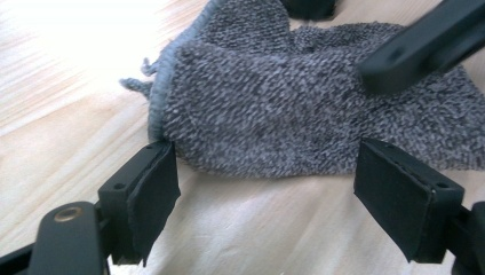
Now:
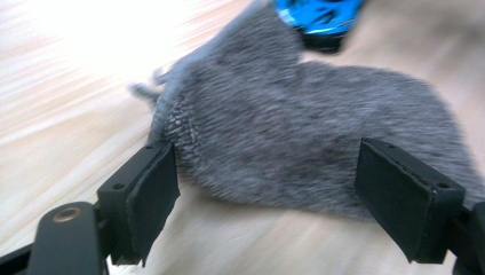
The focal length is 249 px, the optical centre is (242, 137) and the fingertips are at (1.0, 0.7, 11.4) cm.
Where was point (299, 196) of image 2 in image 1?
[315, 161]
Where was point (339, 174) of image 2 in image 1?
[351, 131]
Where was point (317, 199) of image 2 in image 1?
[334, 161]
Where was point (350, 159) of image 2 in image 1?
[363, 113]
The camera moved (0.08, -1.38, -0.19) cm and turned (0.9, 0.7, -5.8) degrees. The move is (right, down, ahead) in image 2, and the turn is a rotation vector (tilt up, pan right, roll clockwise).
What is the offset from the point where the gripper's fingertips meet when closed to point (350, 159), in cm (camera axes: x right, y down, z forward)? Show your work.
Match in image 1: (363, 113)
Lens distortion: small
Without the rotation = (363, 113) rotated by (-0.9, -0.7, 5.8) degrees = (361, 129)
Parallax in y = 129 - 159 = -30 px
Pixels from centre = 129 - 137 = -8 px
Depth = (focal length × move down - pixels from centre × move ahead) / parallax = (249 × (-1.38) - (-8) × (-0.19)) / (-30) = (-343.62 - 1.52) / (-30) = -345.14 / (-30) = 11.5 cm
Right of the camera = (x - centre x) × depth / focal length = (350 - 242) × 11.5 / 249 = 5.0 cm
Down from the camera = (y - centre y) × depth / focal length = (159 - 137) × 11.5 / 249 = 1.0 cm
From the fingertips = (right, down, depth) - fingertips = (5.0, 1.0, 11.5) - (1.0, 0.7, 11.4) = (4.0, 0.3, 0.1) cm
Between the fingers? maybe
